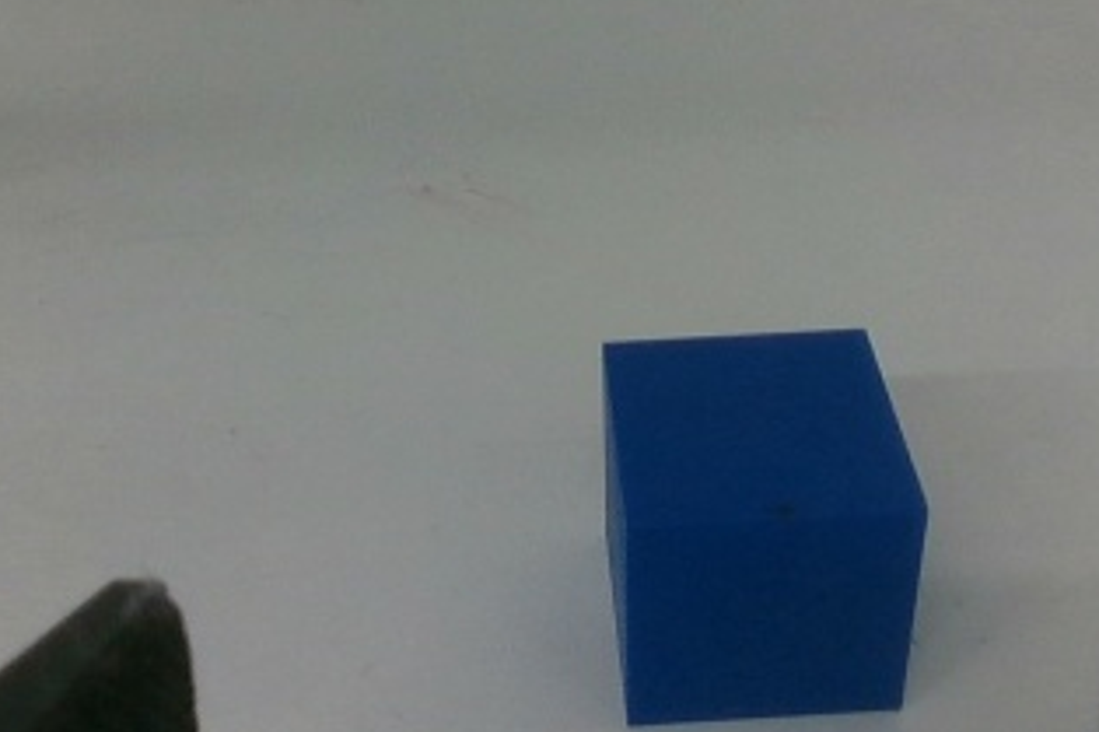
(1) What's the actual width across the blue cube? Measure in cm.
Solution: 5 centimeters
